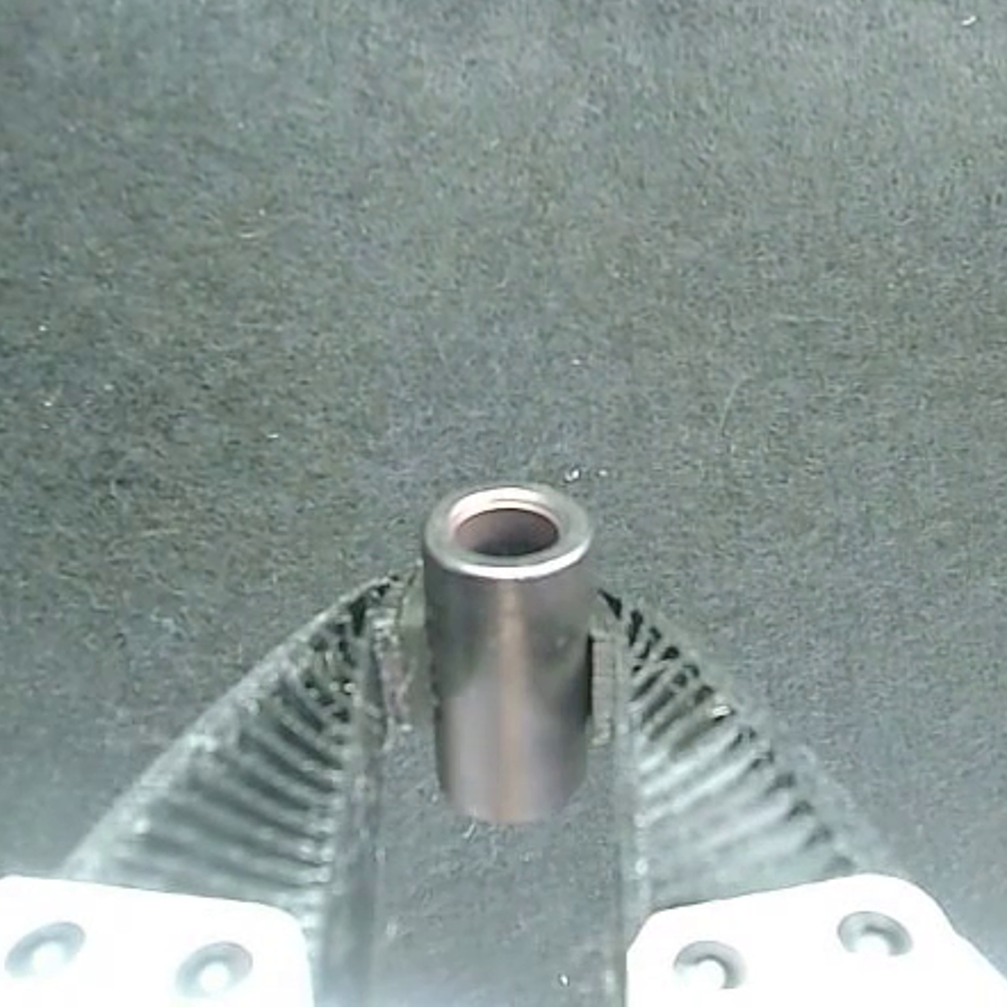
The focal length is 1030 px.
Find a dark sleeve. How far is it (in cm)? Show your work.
Location: (504, 680)
Endpoints: (506, 486), (517, 823)
Size in pixels = √((517 − 506)² + (823 − 486)²) = 337 px
Physical size ≈ 4.0 cm
Depth = focal length × physical size / size in pixels = 1030 × 4.0 / 337 = 12.2 cm
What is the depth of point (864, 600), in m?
0.198
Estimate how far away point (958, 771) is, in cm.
20.2
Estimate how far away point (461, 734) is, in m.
0.119
